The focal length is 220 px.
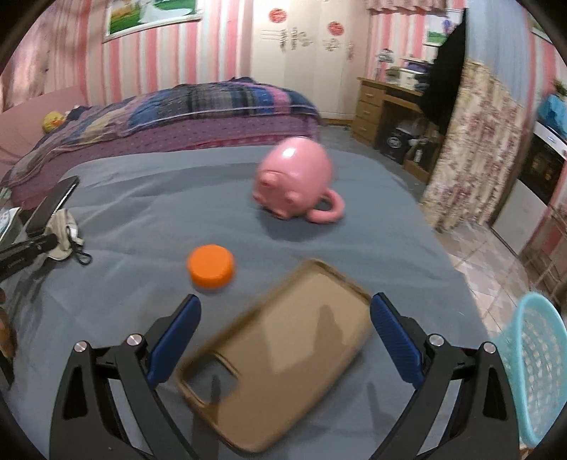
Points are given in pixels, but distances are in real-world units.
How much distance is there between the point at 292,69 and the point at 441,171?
2.078m

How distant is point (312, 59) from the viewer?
1.971 metres

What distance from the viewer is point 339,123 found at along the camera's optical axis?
2.665 m

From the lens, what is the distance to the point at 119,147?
787 mm

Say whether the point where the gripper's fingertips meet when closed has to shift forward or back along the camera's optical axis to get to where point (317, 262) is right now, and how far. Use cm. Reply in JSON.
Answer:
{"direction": "forward", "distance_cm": 5.6}

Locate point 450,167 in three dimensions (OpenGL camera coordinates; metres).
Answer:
(0.764, 0.298, -0.757)

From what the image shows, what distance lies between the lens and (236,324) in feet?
0.457

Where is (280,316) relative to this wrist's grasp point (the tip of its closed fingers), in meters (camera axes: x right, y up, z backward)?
(-0.004, -0.025, -0.022)

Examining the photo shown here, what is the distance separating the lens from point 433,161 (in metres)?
1.427

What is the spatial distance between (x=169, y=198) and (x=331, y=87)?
280.5cm

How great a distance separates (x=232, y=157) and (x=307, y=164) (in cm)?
16.5

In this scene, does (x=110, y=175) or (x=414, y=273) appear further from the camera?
(x=110, y=175)

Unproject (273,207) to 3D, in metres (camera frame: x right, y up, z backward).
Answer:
(-0.012, 0.026, -0.231)

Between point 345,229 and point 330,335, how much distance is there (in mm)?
124

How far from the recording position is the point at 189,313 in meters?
0.095

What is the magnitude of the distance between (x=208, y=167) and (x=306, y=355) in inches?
10.16

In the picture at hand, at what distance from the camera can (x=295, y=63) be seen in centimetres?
195.4

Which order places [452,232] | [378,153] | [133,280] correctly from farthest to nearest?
1. [378,153]
2. [452,232]
3. [133,280]

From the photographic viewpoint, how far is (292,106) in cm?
101.2

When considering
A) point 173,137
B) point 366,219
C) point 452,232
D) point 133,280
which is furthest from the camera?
point 452,232

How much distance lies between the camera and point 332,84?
2.251 metres

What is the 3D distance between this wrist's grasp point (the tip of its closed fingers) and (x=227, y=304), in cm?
5.6

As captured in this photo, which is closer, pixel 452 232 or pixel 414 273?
pixel 414 273

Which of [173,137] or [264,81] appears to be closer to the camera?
[173,137]

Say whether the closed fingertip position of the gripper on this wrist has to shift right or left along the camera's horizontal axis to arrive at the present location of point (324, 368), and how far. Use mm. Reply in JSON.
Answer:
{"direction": "right", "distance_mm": 25}

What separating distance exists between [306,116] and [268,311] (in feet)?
3.758

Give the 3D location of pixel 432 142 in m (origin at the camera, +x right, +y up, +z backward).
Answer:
(1.226, 0.745, -1.397)
